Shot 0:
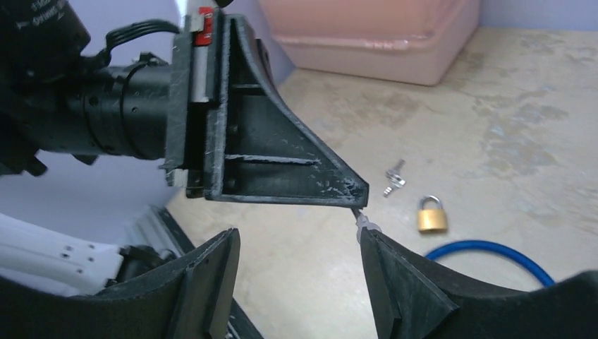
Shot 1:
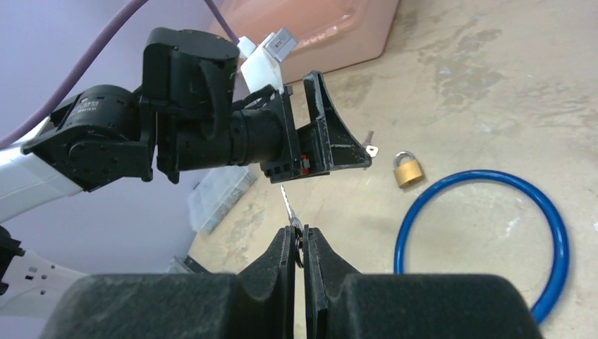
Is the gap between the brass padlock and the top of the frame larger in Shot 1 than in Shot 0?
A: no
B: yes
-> A: no
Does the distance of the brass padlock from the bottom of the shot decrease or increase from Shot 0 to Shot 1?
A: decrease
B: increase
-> B: increase
